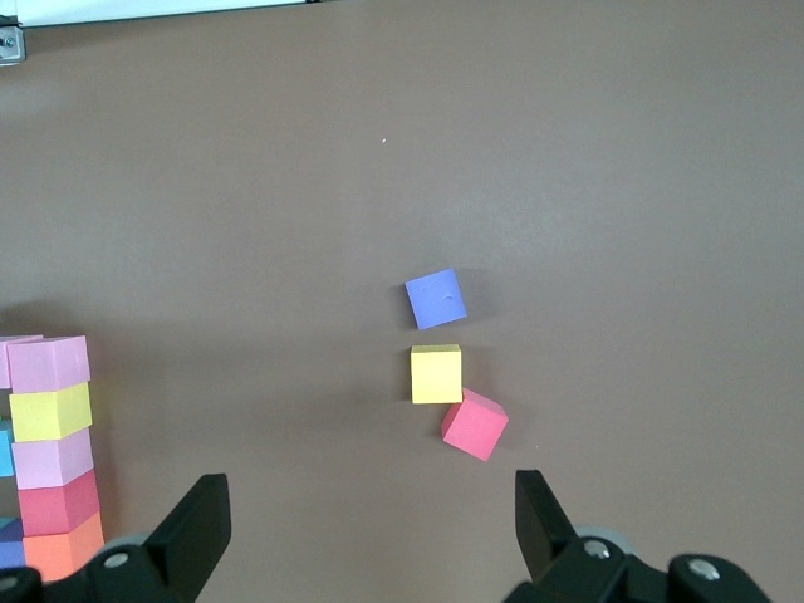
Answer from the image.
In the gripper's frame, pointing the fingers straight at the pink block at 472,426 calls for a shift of 10 centimetres right and 14 centimetres down.
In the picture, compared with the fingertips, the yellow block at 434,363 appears higher.
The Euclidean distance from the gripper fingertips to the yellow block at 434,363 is 42 centimetres.
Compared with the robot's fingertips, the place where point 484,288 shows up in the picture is higher.
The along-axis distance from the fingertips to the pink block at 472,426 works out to 41 centimetres.
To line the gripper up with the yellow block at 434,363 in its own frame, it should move 5 centimetres right and 6 centimetres down.
